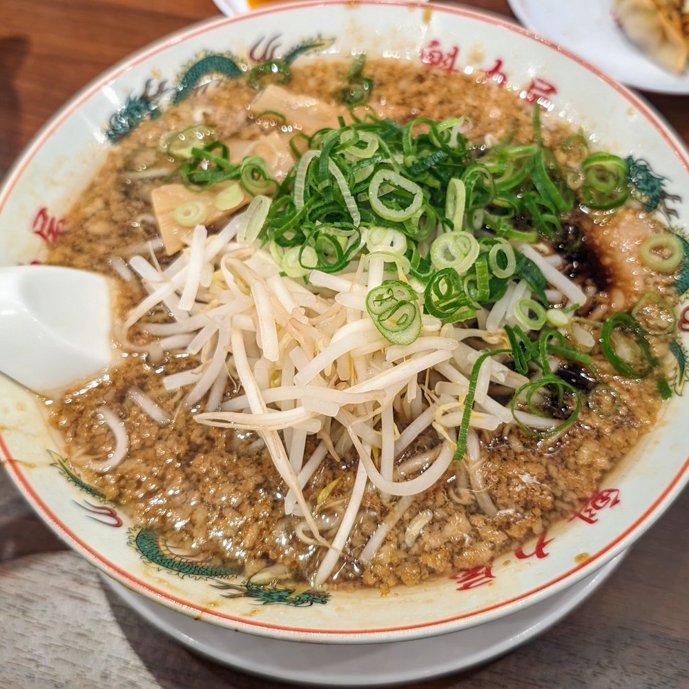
Could you tell me the width of the sliced green onion at (536, 411)? I need it in cm. A rough figure will do.
=> It's about 2 centimetres across.
What's the distance from my viewpoint to the sliced green onion at (536, 411)? I need it in cm. A rough figure will do.
=> Somewhere near 20 centimetres.
